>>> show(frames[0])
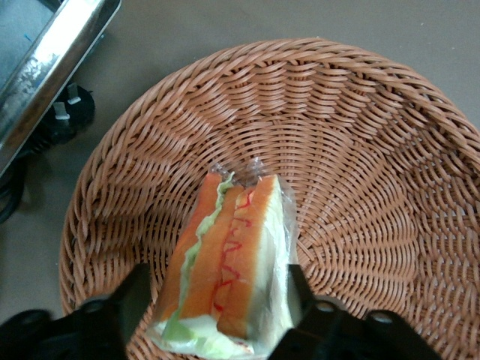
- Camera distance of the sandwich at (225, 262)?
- 0.125 m
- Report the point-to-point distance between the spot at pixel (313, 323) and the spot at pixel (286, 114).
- 0.156 m
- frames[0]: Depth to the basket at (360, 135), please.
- 0.222 m
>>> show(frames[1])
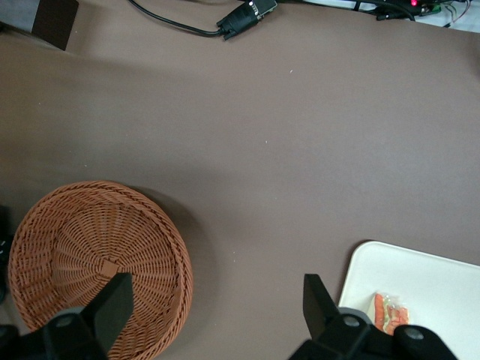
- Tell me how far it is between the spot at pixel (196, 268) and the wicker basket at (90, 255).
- 0.173 m
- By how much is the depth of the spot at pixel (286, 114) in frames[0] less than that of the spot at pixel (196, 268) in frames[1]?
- 0.255 m
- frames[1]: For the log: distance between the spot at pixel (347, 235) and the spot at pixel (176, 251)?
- 0.261 m
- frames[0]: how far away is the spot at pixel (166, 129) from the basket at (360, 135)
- 0.144 m
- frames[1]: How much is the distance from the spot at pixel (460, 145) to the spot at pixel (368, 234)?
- 0.188 m
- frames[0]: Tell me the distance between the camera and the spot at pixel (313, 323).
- 0.102 m
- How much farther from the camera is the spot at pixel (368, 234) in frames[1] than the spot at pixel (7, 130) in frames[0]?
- 0.302 m
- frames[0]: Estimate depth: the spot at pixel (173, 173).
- 0.219 m
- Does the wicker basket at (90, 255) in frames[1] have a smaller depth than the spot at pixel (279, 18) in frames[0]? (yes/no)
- no
